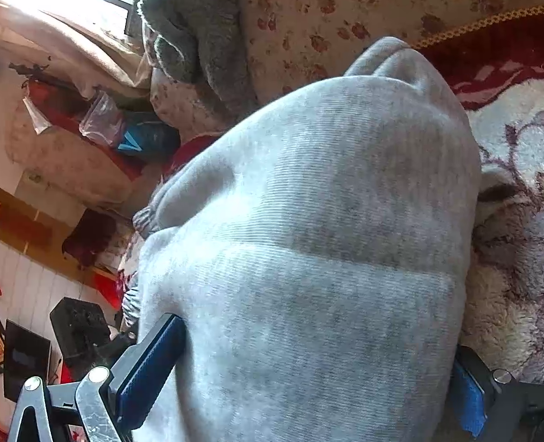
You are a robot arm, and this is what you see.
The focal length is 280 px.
[request] How far is the spot at pixel (392, 339) located from the smooth grey cloth near (303, 286), in centimetres? Digits only.
[reply] 2.9
[request] Find the depth of the smooth grey cloth near (303, 286). In centimetres, please. Digits only.
[reply] 7.5
[request] Along the optical axis, what's the offset from the spot at pixel (392, 339) to the spot at pixel (478, 197), in centimetres? Digits only.
[reply] 4.8
[request] For the spot at pixel (451, 69) and the spot at pixel (177, 313), which is farther from the camera?
[reply] spot at pixel (451, 69)
[request] Tell me which of the spot at pixel (414, 330) and the spot at pixel (277, 87) is more distant from the lens.
[reply] spot at pixel (277, 87)
[request] Guess how far the spot at pixel (221, 114) is from the lens. In centimetres, please. Digits only.
[reply] 55.1
